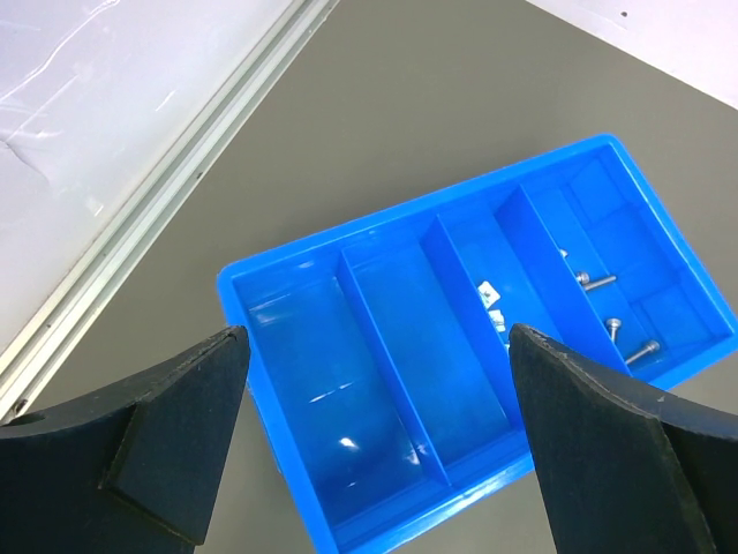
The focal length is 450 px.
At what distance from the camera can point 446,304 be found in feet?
1.299

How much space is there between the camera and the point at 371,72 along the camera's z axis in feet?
1.557

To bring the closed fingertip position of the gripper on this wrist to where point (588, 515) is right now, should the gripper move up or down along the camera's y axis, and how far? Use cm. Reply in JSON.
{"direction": "down", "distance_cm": 3.0}

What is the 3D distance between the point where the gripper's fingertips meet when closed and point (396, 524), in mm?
174

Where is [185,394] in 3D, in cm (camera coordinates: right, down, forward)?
(-4.3, 2.6, 10.1)

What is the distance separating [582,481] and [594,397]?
2.0 cm

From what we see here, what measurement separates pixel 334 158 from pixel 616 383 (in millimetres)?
377

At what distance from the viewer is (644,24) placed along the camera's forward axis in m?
0.511

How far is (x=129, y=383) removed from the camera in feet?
0.314

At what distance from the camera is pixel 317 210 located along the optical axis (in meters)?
0.413

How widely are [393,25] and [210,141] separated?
0.243m

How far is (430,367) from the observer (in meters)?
0.376

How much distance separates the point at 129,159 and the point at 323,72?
0.209 meters

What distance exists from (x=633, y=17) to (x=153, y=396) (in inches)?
24.80

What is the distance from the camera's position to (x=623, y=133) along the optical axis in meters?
0.498

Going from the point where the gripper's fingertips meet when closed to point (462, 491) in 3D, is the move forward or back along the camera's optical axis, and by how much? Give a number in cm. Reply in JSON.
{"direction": "forward", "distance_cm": 12.6}

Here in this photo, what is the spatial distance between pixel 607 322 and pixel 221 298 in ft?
1.093

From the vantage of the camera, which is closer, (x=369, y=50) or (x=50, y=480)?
(x=50, y=480)

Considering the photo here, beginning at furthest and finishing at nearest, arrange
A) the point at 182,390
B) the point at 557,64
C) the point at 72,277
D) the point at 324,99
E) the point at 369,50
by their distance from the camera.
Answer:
the point at 557,64, the point at 369,50, the point at 324,99, the point at 72,277, the point at 182,390

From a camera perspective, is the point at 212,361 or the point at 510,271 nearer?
the point at 212,361

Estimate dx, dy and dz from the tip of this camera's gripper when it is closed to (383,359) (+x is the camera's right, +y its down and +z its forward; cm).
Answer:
(0.5, 4.2, 18.9)

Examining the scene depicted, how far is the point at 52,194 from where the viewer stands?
1.162 ft

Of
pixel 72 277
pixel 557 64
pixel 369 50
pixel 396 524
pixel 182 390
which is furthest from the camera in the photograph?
pixel 557 64

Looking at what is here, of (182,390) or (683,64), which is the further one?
(683,64)

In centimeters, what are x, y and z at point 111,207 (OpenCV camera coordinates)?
(-25.1, -6.7, 42.5)

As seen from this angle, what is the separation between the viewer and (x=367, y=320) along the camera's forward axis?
0.341m

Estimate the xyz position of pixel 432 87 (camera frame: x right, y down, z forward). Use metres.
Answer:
(0.062, -0.204, 0.480)
